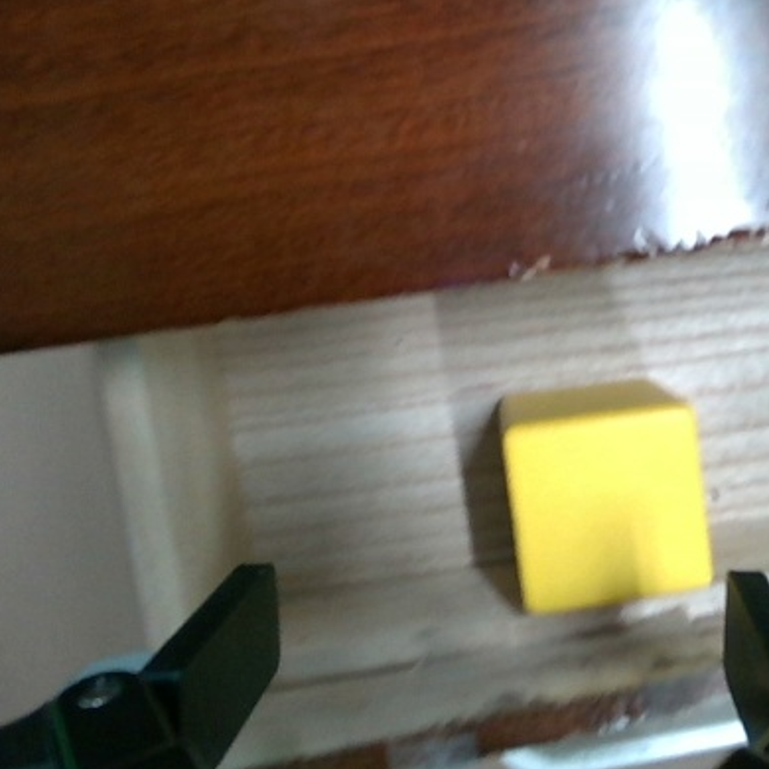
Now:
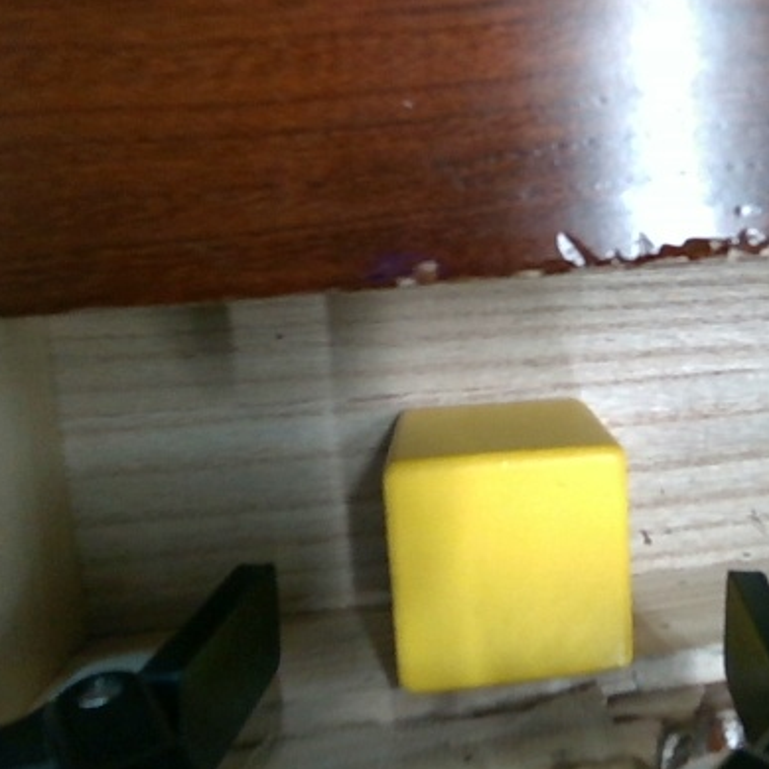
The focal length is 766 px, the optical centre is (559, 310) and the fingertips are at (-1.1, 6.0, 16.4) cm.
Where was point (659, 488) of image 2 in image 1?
[723, 450]
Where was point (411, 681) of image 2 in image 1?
[535, 604]
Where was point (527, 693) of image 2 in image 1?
[629, 613]
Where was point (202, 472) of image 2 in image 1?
[344, 457]
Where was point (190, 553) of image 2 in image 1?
[338, 524]
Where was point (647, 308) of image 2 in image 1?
[701, 297]
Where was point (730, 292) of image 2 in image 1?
out of view
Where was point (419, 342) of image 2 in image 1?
[513, 338]
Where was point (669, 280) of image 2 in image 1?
[718, 272]
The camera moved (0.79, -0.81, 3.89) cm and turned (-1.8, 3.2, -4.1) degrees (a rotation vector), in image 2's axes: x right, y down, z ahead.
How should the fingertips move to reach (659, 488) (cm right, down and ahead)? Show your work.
Same point in image 1: (723, 450)
Lens distortion: small
Without the rotation = (723, 450) rotated by (1.8, -3.2, 4.1) degrees = (669, 434)
Shift in y = 434 - 488 = -54 px
Pixels from centre = 434 - 310 = 124 px
Depth = (focal length · move down - pixels from centre · move ahead) / shift = (766 · (-0.81) - 124 · 3.89) / (-54) = (-620.46 - 482.36) / (-54) = -1102.82 / (-54) = 20.4 cm
Right of the camera = (x - centre x) · depth / focal length = (659 - 559) · 20.4 / 766 = 2.7 cm
Down from the camera = (y - centre y) · depth / focal length = (488 - 310) · 20.4 / 766 = 4.7 cm
Offset = (right, down, depth) - fingertips = (2.7, 4.7, 20.4) - (-1.1, 6.0, 16.4) = (3.8, -1.3, 4.0) cm
Is that point where the fingertips would close? no
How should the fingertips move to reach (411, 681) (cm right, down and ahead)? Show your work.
Same point in image 1: (535, 604)
Lens distortion: small
Without the rotation = (535, 604) rotated by (1.8, -3.2, 4.1) degrees = (473, 574)
Shift in y = 574 - 681 = -107 px
Pixels from centre = 574 - 310 = 264 px
Depth = (focal length · move down - pixels from centre · move ahead) / shift = (766 · (-0.81) - 264 · 3.89) / (-107) = (-620.46 - 1026.96) / (-107) = -1647.42 / (-107) = 15.4 cm
Right of the camera = (x - centre x) · depth / focal length = (411 - 559) · 15.4 / 766 = -3.0 cm
Down from the camera = (y - centre y) · depth / focal length = (681 - 310) · 15.4 / 766 = 7.5 cm
Offset = (right, down, depth) - fingertips = (-3.0, 7.5, 15.4) - (-1.1, 6.0, 16.4) = (-1.9, 1.5, -1.0) cm
Is that point where the fingertips would close? maybe
